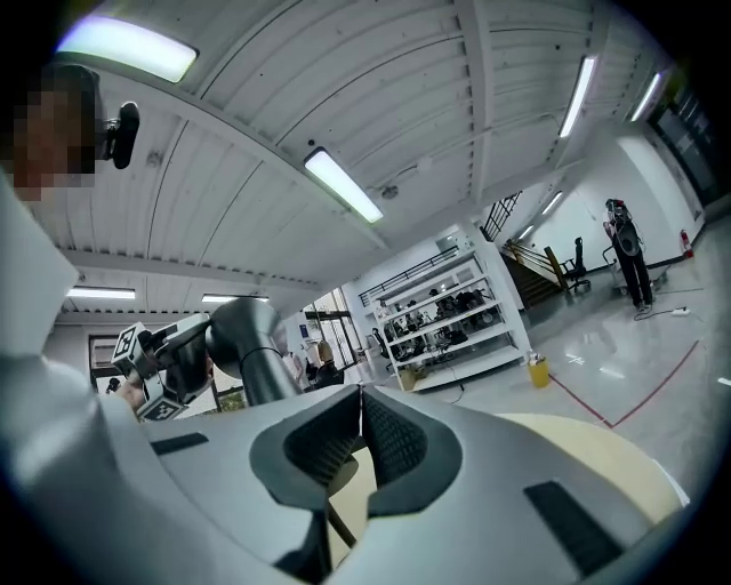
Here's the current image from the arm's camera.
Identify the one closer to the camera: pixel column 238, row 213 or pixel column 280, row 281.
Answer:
Pixel column 238, row 213, by the look of it.
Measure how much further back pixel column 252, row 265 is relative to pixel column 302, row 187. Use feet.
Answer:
Just about 3 feet.
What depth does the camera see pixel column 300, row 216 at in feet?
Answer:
That's 7 feet.
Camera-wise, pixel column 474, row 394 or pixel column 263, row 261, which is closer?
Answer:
I'd say pixel column 474, row 394.
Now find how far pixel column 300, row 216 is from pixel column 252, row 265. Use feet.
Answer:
That's roughly 4 feet.
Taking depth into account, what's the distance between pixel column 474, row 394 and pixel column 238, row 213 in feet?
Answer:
Around 12 feet.
